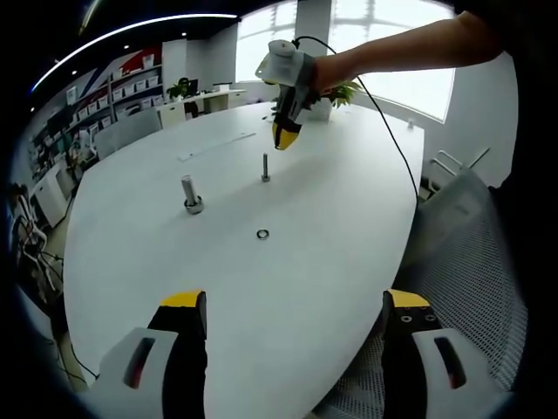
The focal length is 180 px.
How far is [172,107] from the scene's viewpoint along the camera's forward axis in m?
1.68

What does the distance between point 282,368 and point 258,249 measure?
6.29 inches

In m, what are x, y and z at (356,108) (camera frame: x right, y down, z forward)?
(0.640, -0.998, 1.468)

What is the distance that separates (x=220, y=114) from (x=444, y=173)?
1.76m

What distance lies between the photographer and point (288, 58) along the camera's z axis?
0.19 m

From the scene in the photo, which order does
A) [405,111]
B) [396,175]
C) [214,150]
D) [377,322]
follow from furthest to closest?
1. [405,111]
2. [214,150]
3. [396,175]
4. [377,322]

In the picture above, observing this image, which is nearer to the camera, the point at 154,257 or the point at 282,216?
the point at 154,257

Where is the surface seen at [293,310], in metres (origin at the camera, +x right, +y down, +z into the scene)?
(0.005, 0.109, 0.188)

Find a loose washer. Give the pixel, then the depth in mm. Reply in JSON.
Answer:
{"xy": [262, 235], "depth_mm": 271}

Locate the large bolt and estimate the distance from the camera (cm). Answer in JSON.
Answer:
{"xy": [192, 194], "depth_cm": 28.0}

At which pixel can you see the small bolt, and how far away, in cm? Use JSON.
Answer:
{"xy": [264, 166], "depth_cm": 36.3}

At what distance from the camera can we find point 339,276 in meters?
0.22

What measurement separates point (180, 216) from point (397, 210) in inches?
16.54

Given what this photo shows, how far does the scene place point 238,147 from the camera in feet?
1.70

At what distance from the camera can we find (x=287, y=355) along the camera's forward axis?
0.15 metres

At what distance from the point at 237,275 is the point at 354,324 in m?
0.15

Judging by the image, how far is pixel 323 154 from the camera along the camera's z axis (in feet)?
1.68

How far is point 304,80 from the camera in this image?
22.7cm

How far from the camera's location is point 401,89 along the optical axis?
1661 millimetres

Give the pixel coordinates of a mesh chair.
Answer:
[463, 262]

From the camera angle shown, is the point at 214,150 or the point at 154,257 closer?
the point at 154,257
